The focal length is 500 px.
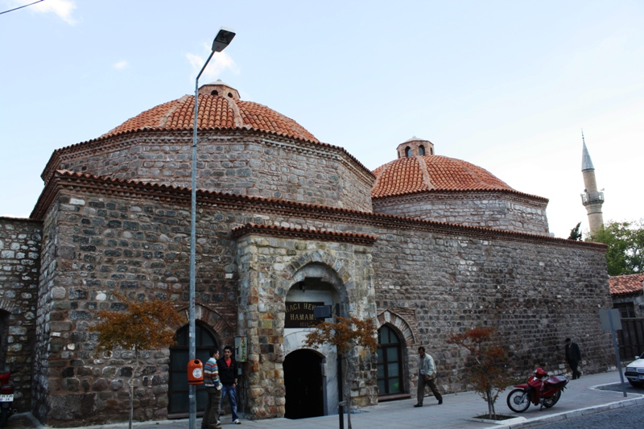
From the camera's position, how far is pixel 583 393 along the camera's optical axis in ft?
38.1

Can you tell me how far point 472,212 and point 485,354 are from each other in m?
10.1

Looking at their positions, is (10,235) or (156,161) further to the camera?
(156,161)

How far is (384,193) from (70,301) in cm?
1296

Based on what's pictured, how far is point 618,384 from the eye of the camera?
13070 millimetres

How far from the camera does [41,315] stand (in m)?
9.16

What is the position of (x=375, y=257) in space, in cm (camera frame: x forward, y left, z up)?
(1218, -131, -106)

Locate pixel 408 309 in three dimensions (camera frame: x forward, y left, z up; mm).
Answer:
(12375, -2146, -2356)

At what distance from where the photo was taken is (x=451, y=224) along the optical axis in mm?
13703

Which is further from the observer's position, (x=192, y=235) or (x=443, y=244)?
(x=443, y=244)

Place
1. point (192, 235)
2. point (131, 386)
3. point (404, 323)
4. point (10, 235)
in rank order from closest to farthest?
1. point (131, 386)
2. point (192, 235)
3. point (10, 235)
4. point (404, 323)

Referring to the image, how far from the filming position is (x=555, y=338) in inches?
613

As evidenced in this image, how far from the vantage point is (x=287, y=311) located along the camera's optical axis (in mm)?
10086

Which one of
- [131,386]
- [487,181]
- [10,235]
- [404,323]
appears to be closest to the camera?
[131,386]

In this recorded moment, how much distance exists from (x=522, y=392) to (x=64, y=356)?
8.08 meters

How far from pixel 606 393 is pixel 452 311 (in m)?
3.86

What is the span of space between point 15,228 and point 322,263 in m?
6.32

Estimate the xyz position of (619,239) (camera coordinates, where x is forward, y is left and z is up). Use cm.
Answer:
(3788, -2258, -189)

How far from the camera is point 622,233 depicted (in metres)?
38.2

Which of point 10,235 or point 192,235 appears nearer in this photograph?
point 192,235

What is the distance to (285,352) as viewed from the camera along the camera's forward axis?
9.80 m

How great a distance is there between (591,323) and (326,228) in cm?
1116

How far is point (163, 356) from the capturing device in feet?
29.4
